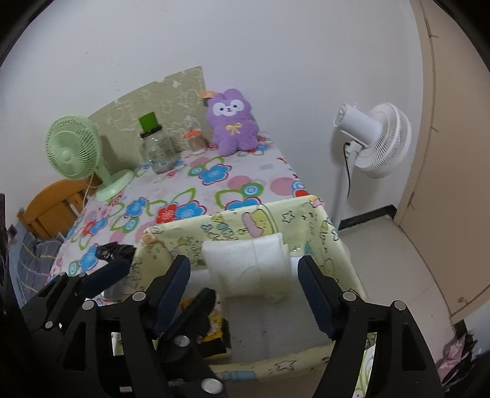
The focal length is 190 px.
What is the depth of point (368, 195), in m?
0.944
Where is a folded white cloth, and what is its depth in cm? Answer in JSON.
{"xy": [247, 269], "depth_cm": 18.8}
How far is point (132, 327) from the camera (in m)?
0.053
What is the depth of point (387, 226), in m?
1.031
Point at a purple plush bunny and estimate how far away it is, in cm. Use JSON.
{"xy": [232, 122], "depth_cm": 48.6}
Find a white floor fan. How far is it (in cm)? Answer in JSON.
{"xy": [374, 137], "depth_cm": 47.6}
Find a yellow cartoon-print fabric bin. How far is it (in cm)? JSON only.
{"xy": [232, 223], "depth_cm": 19.6}
